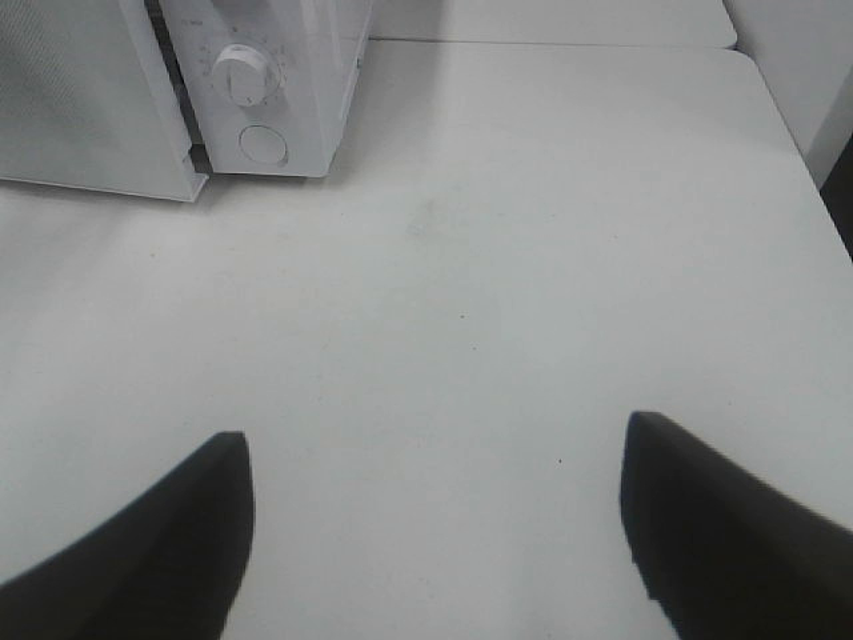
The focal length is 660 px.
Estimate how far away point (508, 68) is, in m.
0.64
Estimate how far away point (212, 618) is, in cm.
9.9
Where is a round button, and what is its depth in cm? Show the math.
Pixel: (261, 143)
Edges: (240, 144), (285, 144)
Size in pixels = 285 - 240 = 45 px
True size: about 3.4 cm
Depth = focal length * true size / size in pixels = 660 * 3.4 / 45 = 49.9 cm
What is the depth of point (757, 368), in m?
0.41
